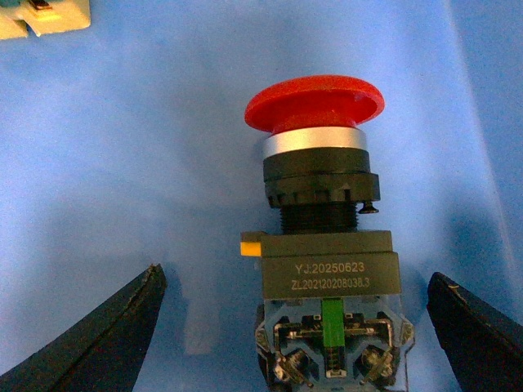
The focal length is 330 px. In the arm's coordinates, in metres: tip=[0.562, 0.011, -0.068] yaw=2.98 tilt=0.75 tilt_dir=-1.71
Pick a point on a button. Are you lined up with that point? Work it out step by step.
Button: at (322, 244)
Where the gripper would land if lowered straight down: (289, 269)
Gap right in the picture ≈ 0.006 m
Gap up in the picture ≈ 0.005 m
Picture right, in the arm's axes = (cos(yaw), sin(yaw)) = (cos(2.98), sin(2.98)) = (-0.987, 0.161)
Picture up, in the arm's axes = (-sin(yaw), cos(yaw)) = (-0.161, -0.987)
Move = gap right · picture right + gap up · picture up = 0.006 · (-0.987, 0.161) + 0.005 · (-0.161, -0.987) = (-0.007, -0.004) m
Goal = tip + move = (0.562, 0.011) + (-0.007, -0.004) = (0.555, 0.007) m
Distance to move = √((-0.007)² + (-0.004)²) = 0.008 m
Lined up (within 0.02 m)? 0.008 < 0.02, so yes
